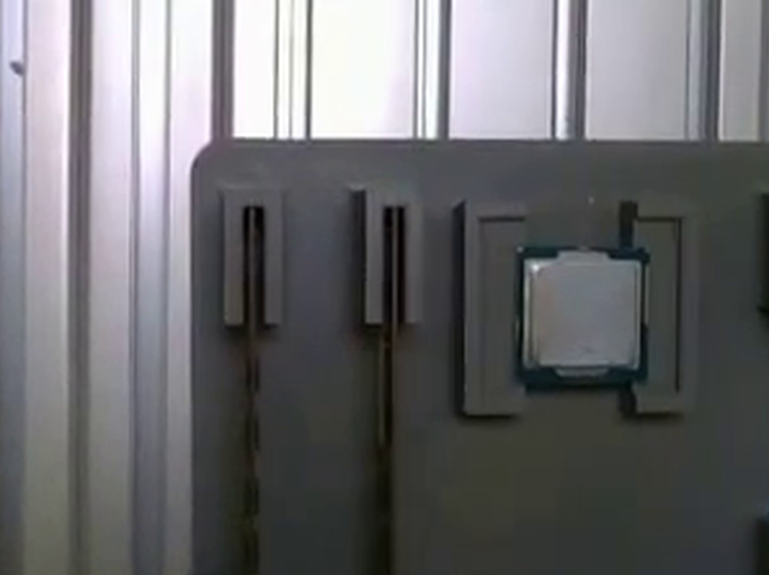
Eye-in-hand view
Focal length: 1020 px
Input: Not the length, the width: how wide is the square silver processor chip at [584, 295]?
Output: To grasp the square silver processor chip at [584, 295], the gripper must open about 1.3 in.
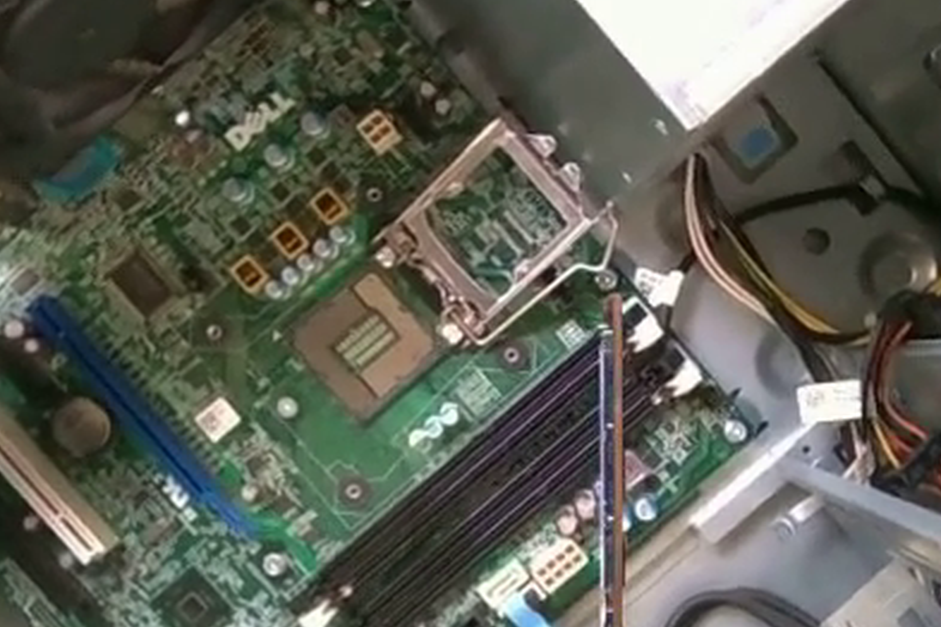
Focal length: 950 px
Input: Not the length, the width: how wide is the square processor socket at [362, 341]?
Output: To grasp the square processor socket at [362, 341], the gripper must open about 1.6 in.
